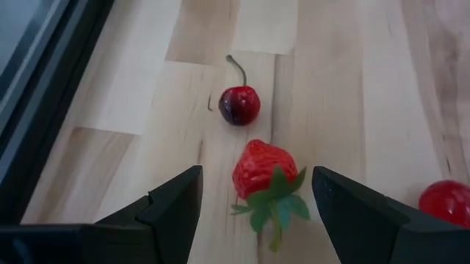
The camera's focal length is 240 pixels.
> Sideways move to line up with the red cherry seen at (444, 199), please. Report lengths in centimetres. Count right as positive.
9
